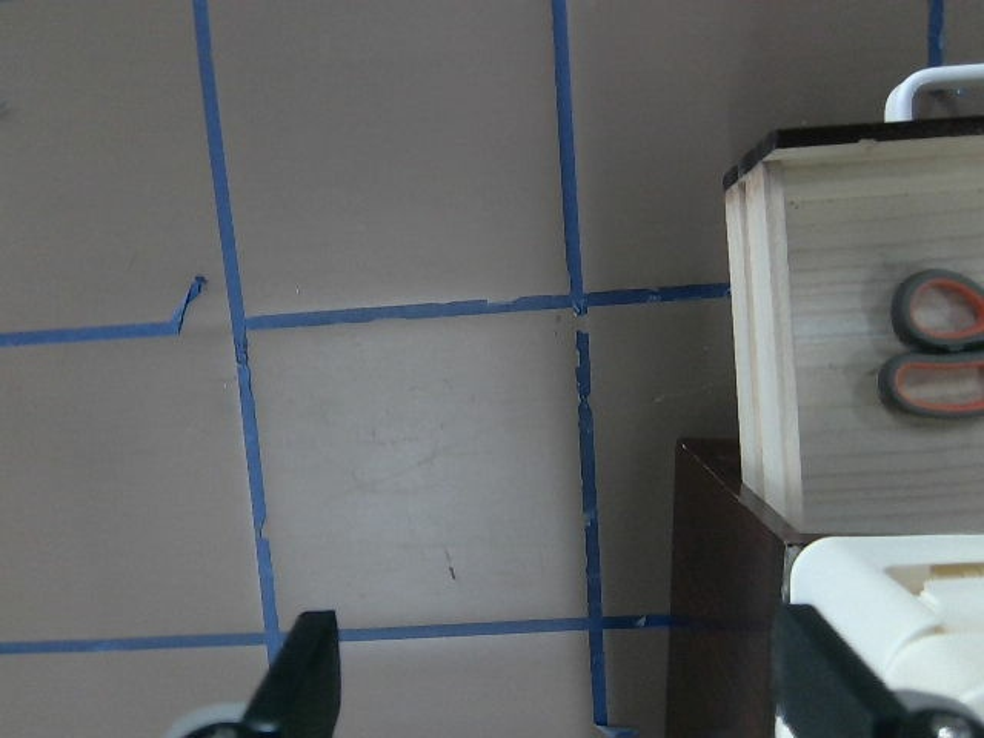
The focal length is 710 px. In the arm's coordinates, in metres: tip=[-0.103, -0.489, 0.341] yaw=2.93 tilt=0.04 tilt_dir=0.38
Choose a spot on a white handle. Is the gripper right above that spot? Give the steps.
White handle: pixel (961, 76)
Where the gripper would land: (532, 389)
Error right in the picture ≈ 0.256 m
Error up in the picture ≈ 0.195 m
Picture right, in the arm's axes = (cos(yaw), sin(yaw)) = (cos(2.93), sin(2.93)) = (-0.978, 0.210)
Picture up, in the arm's axes = (-sin(yaw), cos(yaw)) = (-0.210, -0.978)
Move = error right × picture right + error up × picture up = 0.256 × (-0.978, 0.210) + 0.195 × (-0.210, -0.978) = (-0.291, -0.137) m
Goal = tip + move = (-0.103, -0.489) + (-0.291, -0.137) = (-0.394, -0.626) m
Distance to move = √((-0.291)² + (-0.137)²) = 0.322 m
Lined up (within 0.02 m)? 0.322 ≥ 0.02, so no
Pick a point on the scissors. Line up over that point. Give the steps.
Scissors: pixel (934, 380)
Where the gripper would land: (532, 389)
Error right in the picture ≈ 0.215 m
Error up in the picture ≈ 0.021 m
Picture right, in the arm's axes = (cos(yaw), sin(yaw)) = (cos(2.93), sin(2.93)) = (-0.978, 0.210)
Picture up, in the arm's axes = (-sin(yaw), cos(yaw)) = (-0.210, -0.978)
Move = error right × picture right + error up × picture up = 0.215 × (-0.978, 0.210) + 0.021 × (-0.210, -0.978) = (-0.215, 0.025) m
Goal = tip + move = (-0.103, -0.489) + (-0.215, 0.025) = (-0.318, -0.464) m
Distance to move = √((-0.215)² + 0.025²) = 0.216 m
Lined up to begin with (within 0.02 m)? 0.216 ≥ 0.02, so no
